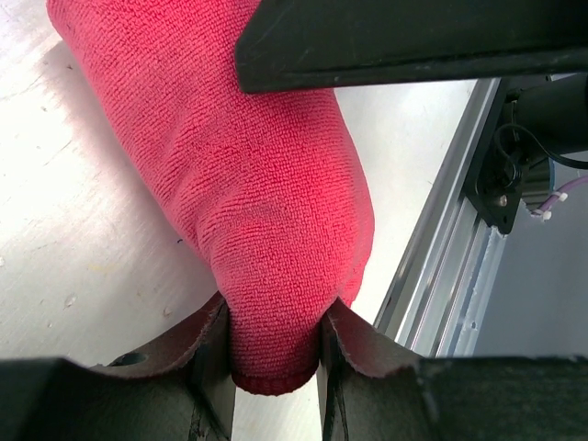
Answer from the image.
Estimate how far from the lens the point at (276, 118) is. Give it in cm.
About 10.1 centimeters
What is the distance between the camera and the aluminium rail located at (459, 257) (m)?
About 0.278 meters
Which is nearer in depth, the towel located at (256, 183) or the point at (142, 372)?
The point at (142, 372)
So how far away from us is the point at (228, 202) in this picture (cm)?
About 10.4 centimeters
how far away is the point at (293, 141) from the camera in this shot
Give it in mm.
About 103 millimeters
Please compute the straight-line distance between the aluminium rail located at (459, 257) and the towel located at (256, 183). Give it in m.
About 0.226 meters
